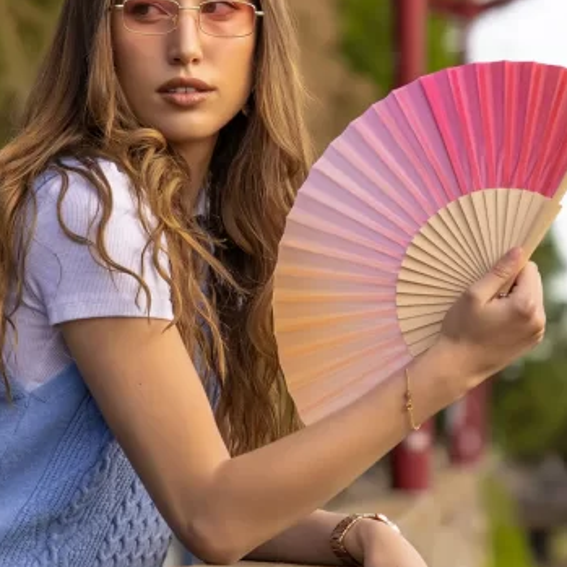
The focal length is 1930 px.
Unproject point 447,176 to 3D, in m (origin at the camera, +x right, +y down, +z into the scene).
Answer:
(0.23, -0.15, 2.73)

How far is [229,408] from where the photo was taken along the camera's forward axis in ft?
9.85

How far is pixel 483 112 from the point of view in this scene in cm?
270

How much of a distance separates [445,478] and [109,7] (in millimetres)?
15932

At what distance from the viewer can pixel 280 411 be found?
3.03 meters

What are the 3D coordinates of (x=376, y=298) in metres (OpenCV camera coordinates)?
(0.13, 0.02, 2.75)

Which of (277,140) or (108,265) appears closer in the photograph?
(108,265)

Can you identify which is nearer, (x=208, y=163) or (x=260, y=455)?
(x=260, y=455)

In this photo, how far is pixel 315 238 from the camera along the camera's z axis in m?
2.72

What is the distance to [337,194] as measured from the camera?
8.90 ft

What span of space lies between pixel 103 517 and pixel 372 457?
388 mm

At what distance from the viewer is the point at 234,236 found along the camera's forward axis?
9.85ft

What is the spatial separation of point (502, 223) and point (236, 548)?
1.93ft

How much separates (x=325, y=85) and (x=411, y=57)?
2.91 m

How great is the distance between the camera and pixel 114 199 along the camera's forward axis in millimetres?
2582

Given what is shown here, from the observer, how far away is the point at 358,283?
276 cm

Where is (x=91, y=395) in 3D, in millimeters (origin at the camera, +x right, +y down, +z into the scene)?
(-253, 148, 2566)

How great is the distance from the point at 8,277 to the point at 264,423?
0.63 m

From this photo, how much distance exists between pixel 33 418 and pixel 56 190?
0.30m

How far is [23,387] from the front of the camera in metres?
2.53

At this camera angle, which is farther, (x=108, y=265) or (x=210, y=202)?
(x=210, y=202)
